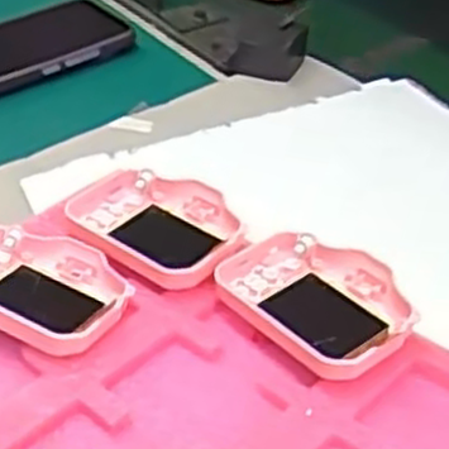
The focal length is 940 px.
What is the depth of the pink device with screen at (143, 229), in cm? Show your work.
Edges: (74, 193), (211, 273)
Actual size ≈ 7.6 cm
Size in pixels = √((211 - 74)² + (273 - 193)²) = 159 px
Depth = focal length × actual size / size in pixels = 940 × 7.6 / 159 = 44.9 cm
